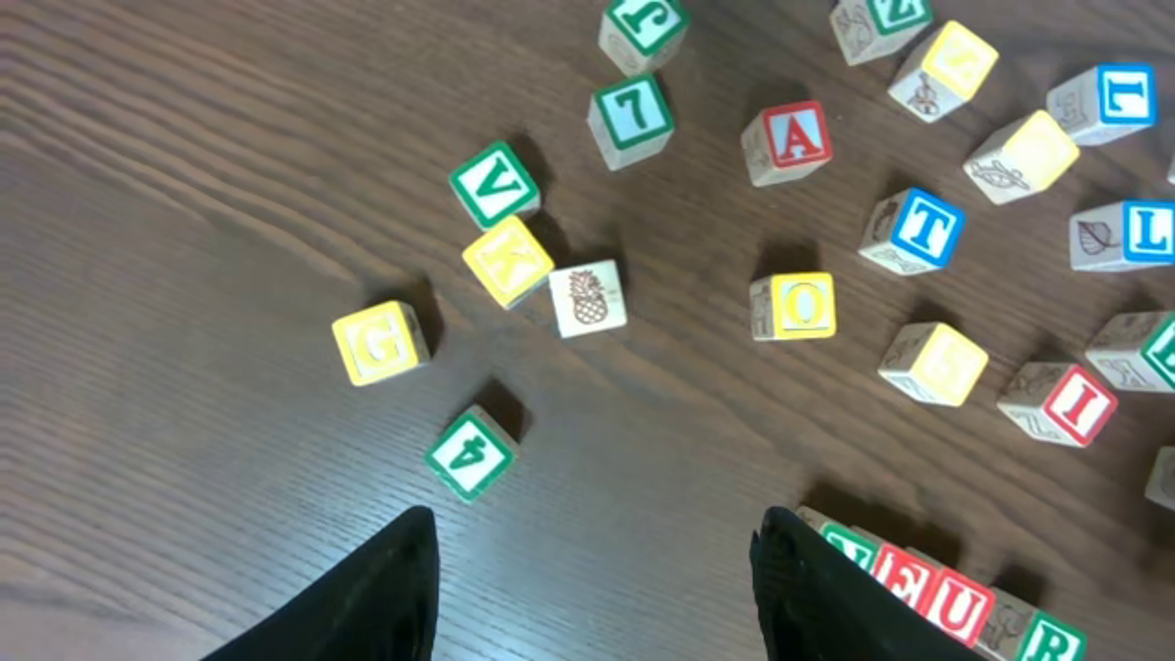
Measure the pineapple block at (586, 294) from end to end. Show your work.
Real size ≈ 3.1 cm
Opposite edges: (580, 264), (594, 333)
Size in the image = √((594 − 580)² + (333 − 264)²) = 70 px
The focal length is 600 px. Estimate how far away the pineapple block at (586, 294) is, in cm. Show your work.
Distance = focal length × real size / size in the image = 600 × 3.1 / 70 = 26.6 cm
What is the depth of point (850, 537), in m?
0.27
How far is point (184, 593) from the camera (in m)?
0.28
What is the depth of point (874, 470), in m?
0.30
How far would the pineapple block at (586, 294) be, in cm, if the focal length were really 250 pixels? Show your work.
Distance = focal length × real size / size in the image = 250 × 3.1 / 70 = 11.1 cm
